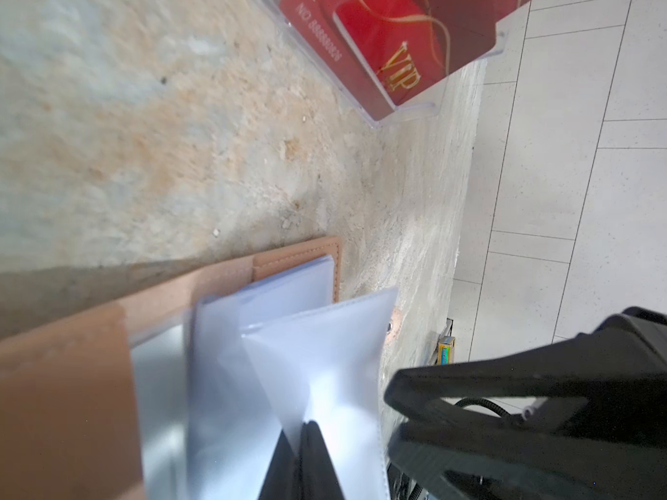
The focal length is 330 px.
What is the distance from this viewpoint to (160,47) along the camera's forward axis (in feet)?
0.209

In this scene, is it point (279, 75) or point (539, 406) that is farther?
point (539, 406)

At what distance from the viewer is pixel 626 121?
54.7 centimetres

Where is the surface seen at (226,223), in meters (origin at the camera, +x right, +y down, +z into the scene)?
(-0.030, -0.007, 0.088)

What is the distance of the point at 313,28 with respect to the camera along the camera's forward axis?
0.330 ft

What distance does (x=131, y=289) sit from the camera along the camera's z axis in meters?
0.065

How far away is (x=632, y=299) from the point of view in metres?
0.577

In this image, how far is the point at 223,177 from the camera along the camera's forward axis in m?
0.084

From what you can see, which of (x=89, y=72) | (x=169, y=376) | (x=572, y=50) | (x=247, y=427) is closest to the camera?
(x=89, y=72)

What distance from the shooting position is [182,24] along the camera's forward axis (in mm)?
68

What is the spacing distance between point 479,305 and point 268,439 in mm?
649

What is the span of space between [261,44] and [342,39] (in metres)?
0.031

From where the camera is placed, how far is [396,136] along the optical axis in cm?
20.7

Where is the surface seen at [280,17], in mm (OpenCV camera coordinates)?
(-16, -64, 95)

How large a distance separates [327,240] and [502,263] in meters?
0.596

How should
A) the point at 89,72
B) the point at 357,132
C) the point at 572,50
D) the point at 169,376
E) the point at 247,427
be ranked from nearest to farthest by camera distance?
the point at 89,72 < the point at 169,376 < the point at 247,427 < the point at 357,132 < the point at 572,50

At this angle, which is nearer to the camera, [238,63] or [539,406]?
[238,63]

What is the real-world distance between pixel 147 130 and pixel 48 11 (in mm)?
22

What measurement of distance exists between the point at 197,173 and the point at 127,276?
0.091 feet

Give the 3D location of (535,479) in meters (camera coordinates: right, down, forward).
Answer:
(0.051, 0.055, 0.088)

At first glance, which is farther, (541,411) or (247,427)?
(541,411)

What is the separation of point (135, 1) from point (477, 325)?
726mm

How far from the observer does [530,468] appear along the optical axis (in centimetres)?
8.7
